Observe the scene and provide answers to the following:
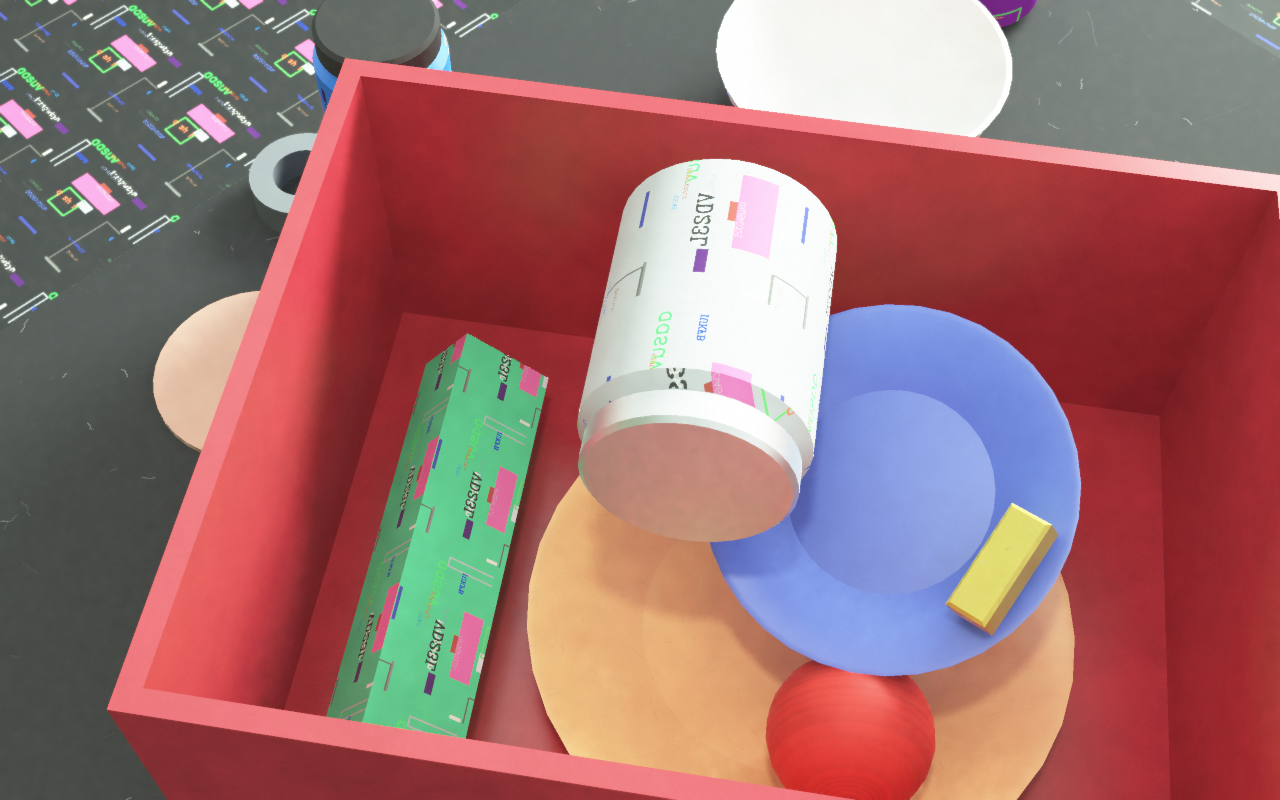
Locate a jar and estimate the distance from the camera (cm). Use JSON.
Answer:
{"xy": [709, 352], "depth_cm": 56.4}

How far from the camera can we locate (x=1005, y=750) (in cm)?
67.1

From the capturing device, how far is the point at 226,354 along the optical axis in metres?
0.797

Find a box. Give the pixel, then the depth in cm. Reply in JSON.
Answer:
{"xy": [442, 545], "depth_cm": 68.5}

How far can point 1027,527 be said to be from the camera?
61.5 centimetres

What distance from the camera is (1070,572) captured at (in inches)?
29.03

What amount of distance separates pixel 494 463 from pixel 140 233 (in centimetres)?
110.7

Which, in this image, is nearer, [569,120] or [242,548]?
[242,548]

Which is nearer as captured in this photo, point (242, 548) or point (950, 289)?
point (242, 548)

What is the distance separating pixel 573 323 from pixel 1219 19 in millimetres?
1389

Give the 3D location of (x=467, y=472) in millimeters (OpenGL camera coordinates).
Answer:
(-77, -32, -707)

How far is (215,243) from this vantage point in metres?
0.841

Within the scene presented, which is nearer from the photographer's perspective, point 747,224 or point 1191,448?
point 747,224

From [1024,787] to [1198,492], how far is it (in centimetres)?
15.4

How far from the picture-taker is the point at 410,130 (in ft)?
2.294

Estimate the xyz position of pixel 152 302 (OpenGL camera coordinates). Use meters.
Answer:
(-0.250, 0.050, -0.819)

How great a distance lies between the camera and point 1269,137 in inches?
35.24

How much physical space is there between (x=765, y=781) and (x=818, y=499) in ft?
0.401

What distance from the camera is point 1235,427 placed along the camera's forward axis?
0.659m
